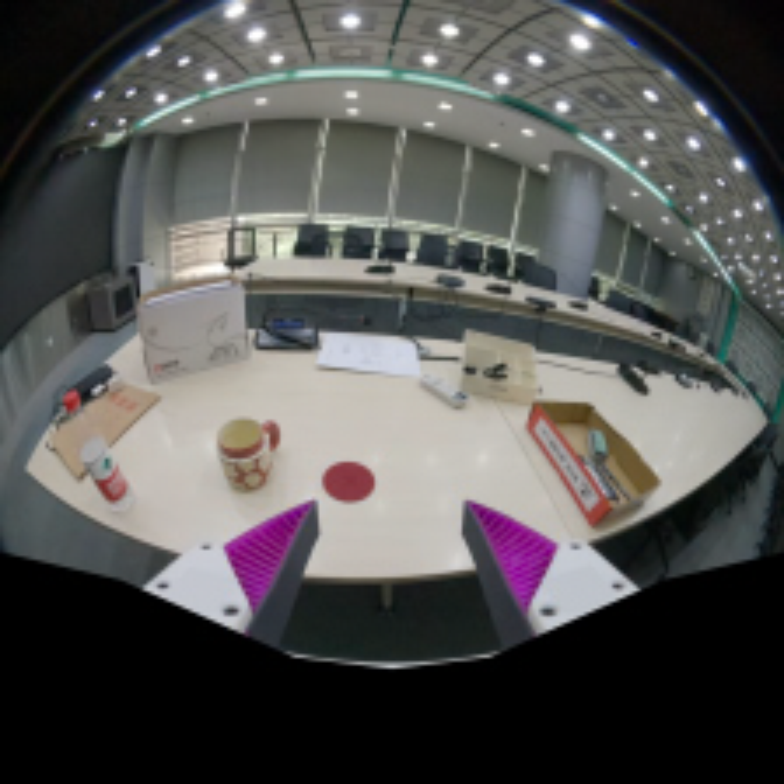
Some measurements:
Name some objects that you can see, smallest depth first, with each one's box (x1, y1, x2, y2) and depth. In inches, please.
- patterned mug: [217, 420, 276, 494]; 16.2 in
- red round coaster: [322, 462, 374, 504]; 19.8 in
- white box: [136, 276, 248, 382]; 25.1 in
- white remote control: [420, 374, 469, 410]; 30.2 in
- black electronic device: [256, 318, 318, 350]; 35.3 in
- white paper sheet: [318, 332, 420, 378]; 36.1 in
- black electronic device: [616, 364, 648, 396]; 42.7 in
- black office chair: [294, 224, 332, 259]; 163.4 in
- black office chair: [343, 224, 374, 259]; 171.3 in
- black office chair: [378, 228, 410, 262]; 189.5 in
- black office chair: [416, 234, 448, 266]; 191.6 in
- black office chair: [455, 242, 483, 273]; 201.6 in
- black office chair: [486, 245, 511, 280]; 217.1 in

